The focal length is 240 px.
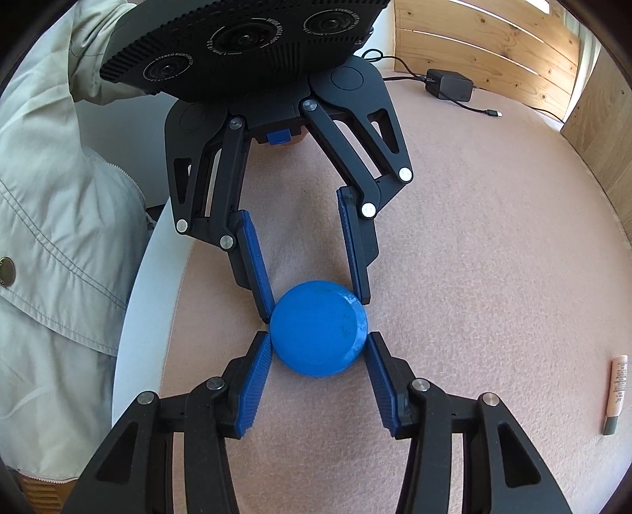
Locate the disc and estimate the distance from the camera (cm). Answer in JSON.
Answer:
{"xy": [318, 328], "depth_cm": 11.8}

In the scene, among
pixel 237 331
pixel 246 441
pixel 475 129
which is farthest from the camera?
pixel 475 129

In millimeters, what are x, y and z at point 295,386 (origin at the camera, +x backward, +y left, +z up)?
(-123, 12, -62)

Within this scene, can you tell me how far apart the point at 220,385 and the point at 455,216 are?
0.603 ft

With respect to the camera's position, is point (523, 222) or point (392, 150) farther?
point (523, 222)

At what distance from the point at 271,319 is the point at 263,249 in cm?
6.0

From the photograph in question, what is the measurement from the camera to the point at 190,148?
10.1cm

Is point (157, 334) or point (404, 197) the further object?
point (404, 197)

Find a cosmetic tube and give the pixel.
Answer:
[614, 393]

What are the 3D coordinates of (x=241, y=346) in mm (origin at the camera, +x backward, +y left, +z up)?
(-137, 46, -45)

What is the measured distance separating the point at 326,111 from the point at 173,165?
3.31 inches

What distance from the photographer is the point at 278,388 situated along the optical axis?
0.124 metres

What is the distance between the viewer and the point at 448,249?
0.150 meters

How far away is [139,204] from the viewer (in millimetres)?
222

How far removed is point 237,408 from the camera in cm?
6.9

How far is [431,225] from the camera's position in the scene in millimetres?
160

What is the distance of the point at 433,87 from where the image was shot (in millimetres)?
251

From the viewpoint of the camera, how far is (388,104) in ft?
0.325

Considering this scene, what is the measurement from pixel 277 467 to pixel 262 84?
0.639 feet
